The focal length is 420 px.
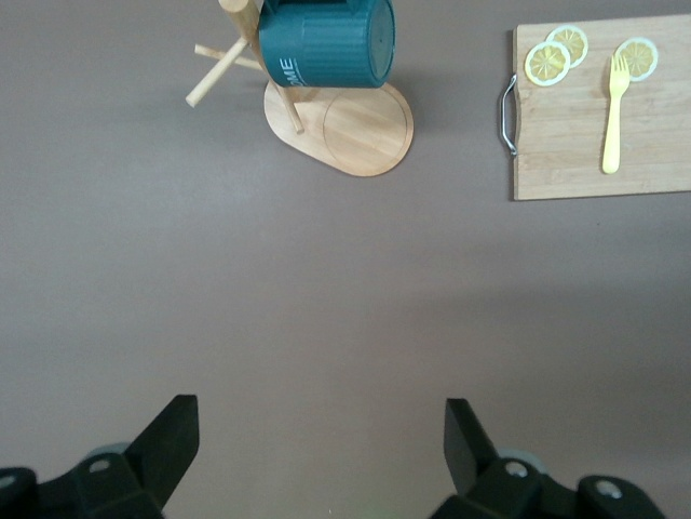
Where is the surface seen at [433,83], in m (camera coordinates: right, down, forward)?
(0.121, -0.258, 0.597)

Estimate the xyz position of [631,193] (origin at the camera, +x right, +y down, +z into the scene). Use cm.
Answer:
(40.9, -10.3, 60.1)

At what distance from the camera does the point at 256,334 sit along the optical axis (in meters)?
0.64

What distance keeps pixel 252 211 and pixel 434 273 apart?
287mm

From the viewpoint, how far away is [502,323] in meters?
0.64

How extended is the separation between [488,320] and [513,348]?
6.0cm

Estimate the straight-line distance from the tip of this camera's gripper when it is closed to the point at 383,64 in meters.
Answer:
0.31

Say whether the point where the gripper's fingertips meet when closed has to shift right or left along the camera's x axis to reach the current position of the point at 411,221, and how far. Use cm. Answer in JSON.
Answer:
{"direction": "right", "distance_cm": 10.4}

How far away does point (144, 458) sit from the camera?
0.377 feet

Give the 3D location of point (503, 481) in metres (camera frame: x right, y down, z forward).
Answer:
(0.038, 0.053, 0.101)

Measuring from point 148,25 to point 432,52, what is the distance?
0.41 meters

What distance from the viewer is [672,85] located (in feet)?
1.91

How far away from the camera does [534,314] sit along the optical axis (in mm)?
638

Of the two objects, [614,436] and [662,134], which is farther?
[614,436]

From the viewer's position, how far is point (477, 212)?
0.62 metres

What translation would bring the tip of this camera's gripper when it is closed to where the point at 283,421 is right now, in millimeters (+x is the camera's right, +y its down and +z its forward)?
(-93, 185, 494)

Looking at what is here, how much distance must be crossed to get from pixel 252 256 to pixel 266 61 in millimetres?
321

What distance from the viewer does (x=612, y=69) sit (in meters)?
0.57

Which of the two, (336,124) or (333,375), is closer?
(336,124)

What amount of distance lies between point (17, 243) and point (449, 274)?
652 millimetres

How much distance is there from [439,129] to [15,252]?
66.0 centimetres

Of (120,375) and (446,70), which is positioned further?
(120,375)

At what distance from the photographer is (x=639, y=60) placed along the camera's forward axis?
0.57m

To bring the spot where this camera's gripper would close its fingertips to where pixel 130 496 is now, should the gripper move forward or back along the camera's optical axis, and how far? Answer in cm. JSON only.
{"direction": "back", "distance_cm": 7.6}

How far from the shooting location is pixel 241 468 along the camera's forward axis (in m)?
0.67
